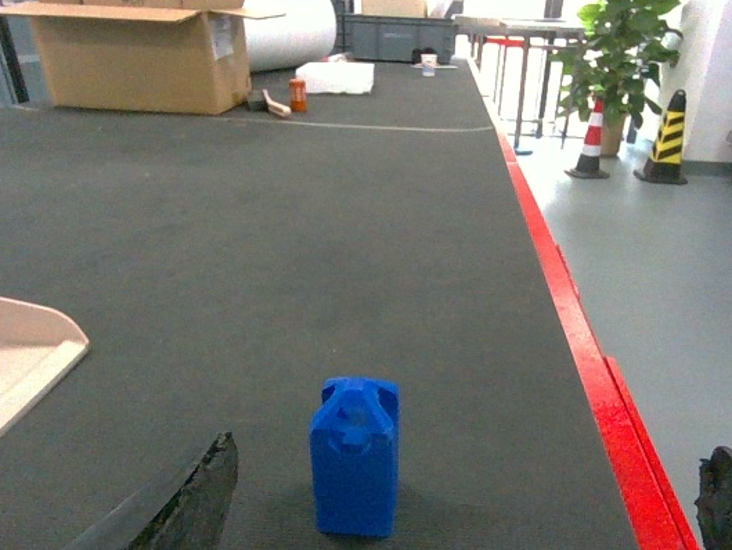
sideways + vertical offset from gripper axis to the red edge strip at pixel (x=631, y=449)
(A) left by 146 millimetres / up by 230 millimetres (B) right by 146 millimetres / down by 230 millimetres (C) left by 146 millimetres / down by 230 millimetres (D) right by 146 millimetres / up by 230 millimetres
B
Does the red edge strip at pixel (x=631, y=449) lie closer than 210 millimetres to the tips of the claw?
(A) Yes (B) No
B
